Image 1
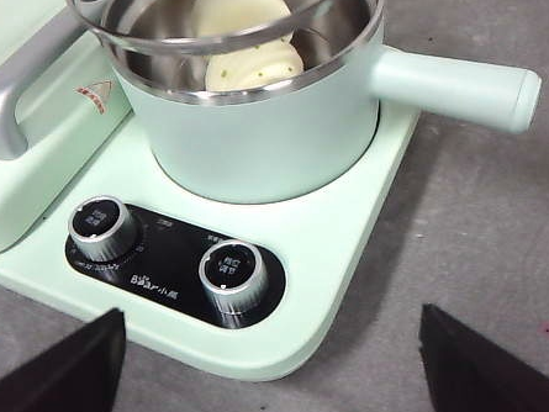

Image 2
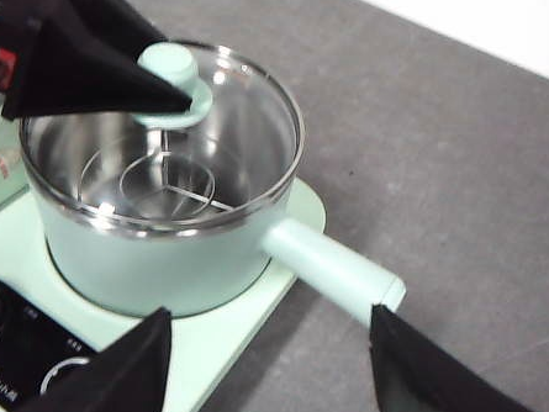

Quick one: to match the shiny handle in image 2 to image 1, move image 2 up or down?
Up
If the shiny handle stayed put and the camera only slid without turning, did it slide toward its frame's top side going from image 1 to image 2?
Yes
